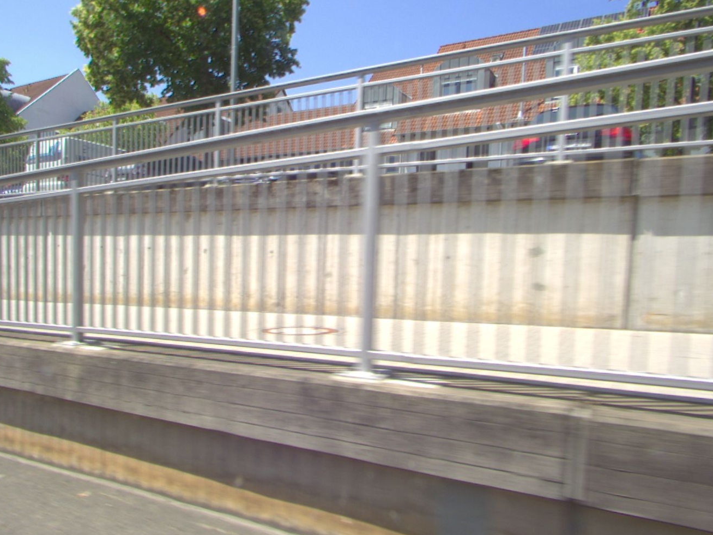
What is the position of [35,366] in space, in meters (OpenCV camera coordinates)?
(-2.40, 0.71, 3.81)

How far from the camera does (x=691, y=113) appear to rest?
209 centimetres

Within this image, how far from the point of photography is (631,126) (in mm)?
2164

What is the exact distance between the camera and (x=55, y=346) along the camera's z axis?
377 cm

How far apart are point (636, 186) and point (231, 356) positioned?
4.07 metres

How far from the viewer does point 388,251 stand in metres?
6.57

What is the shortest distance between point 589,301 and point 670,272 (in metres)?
0.72

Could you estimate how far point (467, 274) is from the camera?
6.10 metres

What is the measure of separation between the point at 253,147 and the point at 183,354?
1413 millimetres

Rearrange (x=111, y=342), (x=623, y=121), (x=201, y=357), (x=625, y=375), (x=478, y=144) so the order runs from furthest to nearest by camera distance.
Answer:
(x=111, y=342), (x=201, y=357), (x=625, y=375), (x=478, y=144), (x=623, y=121)

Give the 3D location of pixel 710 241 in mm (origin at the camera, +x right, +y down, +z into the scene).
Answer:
(3180, -217, 5104)

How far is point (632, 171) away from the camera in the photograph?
5.30m

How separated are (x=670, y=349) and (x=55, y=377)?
4.63m

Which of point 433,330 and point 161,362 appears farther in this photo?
point 433,330

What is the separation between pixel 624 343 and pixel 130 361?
152 inches

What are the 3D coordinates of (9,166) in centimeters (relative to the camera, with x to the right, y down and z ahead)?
(-715, -202, 1062)

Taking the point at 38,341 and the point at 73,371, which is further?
the point at 38,341

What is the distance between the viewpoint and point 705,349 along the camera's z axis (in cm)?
429

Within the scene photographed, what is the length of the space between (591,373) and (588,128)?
1.45 meters

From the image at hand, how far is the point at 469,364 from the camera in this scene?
10.8ft

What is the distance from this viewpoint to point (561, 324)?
5649mm

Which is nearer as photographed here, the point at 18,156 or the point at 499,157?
the point at 499,157

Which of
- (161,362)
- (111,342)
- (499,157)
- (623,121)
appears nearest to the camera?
(623,121)
